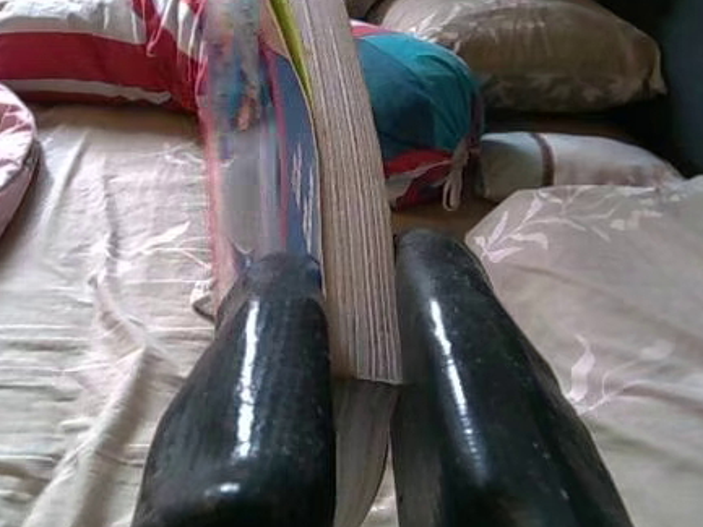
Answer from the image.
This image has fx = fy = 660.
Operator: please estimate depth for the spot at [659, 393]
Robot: 460 mm.
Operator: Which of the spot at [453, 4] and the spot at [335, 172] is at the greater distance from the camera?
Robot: The spot at [453, 4], by depth.
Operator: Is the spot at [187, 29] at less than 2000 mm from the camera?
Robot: yes
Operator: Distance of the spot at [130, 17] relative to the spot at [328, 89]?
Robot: About 934 mm, straight-line.
